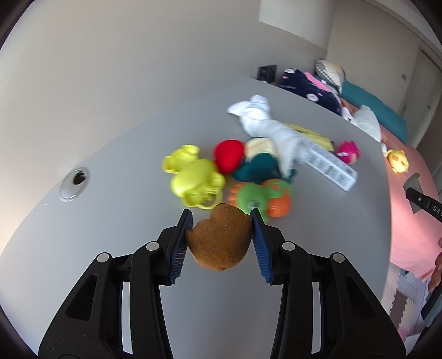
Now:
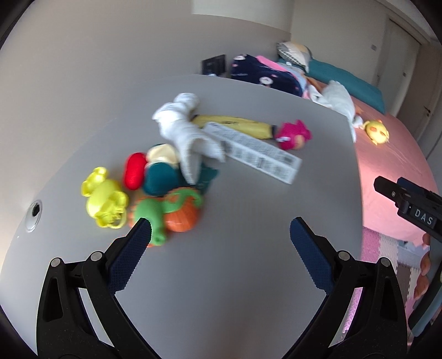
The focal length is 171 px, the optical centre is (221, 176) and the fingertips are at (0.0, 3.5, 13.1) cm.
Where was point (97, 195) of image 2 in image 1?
[191, 173]
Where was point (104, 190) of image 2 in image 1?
[201, 169]
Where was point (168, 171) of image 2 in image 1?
[269, 162]
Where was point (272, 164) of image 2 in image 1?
[338, 172]
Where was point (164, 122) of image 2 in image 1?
[246, 118]
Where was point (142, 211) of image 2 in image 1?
[251, 194]
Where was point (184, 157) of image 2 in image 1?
[290, 153]
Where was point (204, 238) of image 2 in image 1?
[293, 225]
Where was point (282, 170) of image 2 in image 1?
[344, 178]
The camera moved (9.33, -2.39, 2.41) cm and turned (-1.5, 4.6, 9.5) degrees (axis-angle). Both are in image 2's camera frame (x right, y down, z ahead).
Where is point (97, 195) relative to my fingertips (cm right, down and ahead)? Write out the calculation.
Match in image 1: (191, 173)
Lens distortion: too large to triangulate
Estimated depth ≈ 15.5 cm
Right of the camera ≈ -14.1 cm
Down from the camera ≈ 2.2 cm
From the fingertips = (right, down, depth) - fingertips = (-14.1, 2.2, 15.5) - (0.0, 3.5, 13.1) = (-14.1, -1.3, 2.4) cm
Between the fingers? no
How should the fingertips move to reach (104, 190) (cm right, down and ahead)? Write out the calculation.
Match in image 1: (201, 169)
Lens distortion: too large to triangulate
Estimated depth ≈ 15.9 cm
Right of the camera ≈ -13.2 cm
Down from the camera ≈ 1.6 cm
From the fingertips = (right, down, depth) - fingertips = (-13.2, 1.6, 15.9) - (0.0, 3.5, 13.1) = (-13.2, -1.9, 2.8) cm
Between the fingers? no
